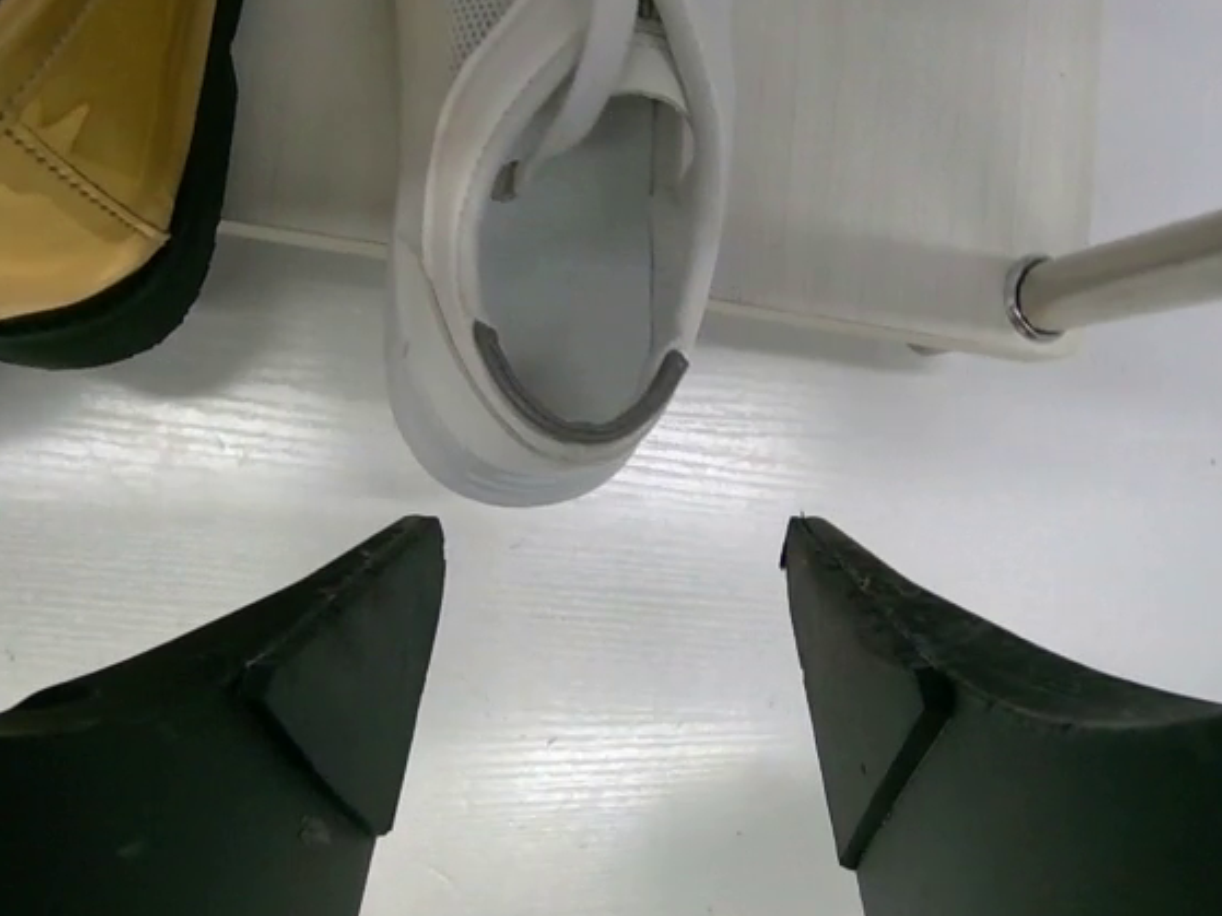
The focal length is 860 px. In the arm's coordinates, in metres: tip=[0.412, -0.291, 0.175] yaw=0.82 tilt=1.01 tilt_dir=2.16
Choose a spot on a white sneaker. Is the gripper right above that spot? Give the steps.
White sneaker: pixel (565, 57)
Where the gripper would land: (482, 522)
Gap right in the image ≈ -0.006 m (measured in the arm's xy plane; from this camera angle, the point appears right of the landing spot)
Gap up in the image ≈ 0.091 m
Image right, in the arm's axes = (cos(yaw), sin(yaw)) = (cos(0.82), sin(0.82)) = (0.682, 0.731)
Image up, in the arm's axes = (-sin(yaw), cos(yaw)) = (-0.731, 0.682)
Move = gap right * image right + gap up * image up = -0.006 * (0.682, 0.731) + 0.091 * (-0.731, 0.682) = (-0.071, 0.058) m
Target = tip + move = (0.412, -0.291) + (-0.071, 0.058) = (0.341, -0.233) m
Distance to move = sqrt((-0.071)^2 + 0.058^2) = 0.092 m
Lined up (within 0.02 m)? 0.092 >= 0.02, so no
